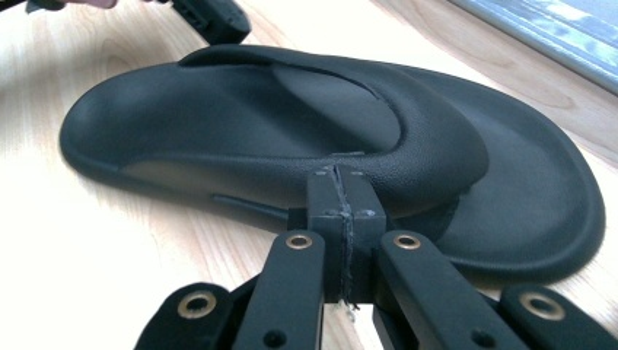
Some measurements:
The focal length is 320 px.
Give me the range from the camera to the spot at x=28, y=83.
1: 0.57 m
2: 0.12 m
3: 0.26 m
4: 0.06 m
3

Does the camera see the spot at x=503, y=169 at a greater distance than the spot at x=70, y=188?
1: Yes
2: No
2

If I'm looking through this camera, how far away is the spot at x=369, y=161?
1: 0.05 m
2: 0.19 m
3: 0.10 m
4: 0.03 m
3

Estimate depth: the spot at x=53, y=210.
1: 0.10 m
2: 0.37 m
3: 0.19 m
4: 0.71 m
3

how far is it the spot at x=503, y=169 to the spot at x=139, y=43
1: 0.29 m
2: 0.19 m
1

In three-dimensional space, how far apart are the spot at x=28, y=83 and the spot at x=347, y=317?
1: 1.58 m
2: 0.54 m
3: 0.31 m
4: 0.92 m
3

